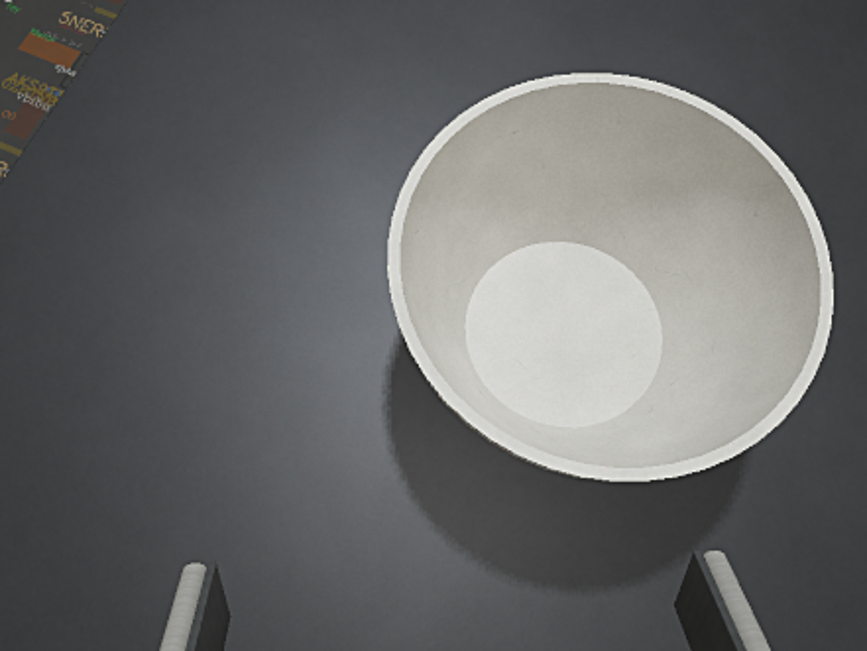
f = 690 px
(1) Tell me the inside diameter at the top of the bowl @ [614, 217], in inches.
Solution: about 4 in
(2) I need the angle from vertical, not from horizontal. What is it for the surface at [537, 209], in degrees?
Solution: about 29 degrees
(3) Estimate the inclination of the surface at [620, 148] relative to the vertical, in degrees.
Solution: about 20 degrees
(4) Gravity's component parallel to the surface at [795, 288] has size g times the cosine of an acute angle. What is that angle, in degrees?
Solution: about 13 degrees
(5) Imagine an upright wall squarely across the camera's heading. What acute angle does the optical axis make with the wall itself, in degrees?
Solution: about 21 degrees
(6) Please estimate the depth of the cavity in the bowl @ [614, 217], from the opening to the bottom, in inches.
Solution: about 2 in
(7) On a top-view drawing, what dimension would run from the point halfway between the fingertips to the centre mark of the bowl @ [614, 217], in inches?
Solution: about 4 in
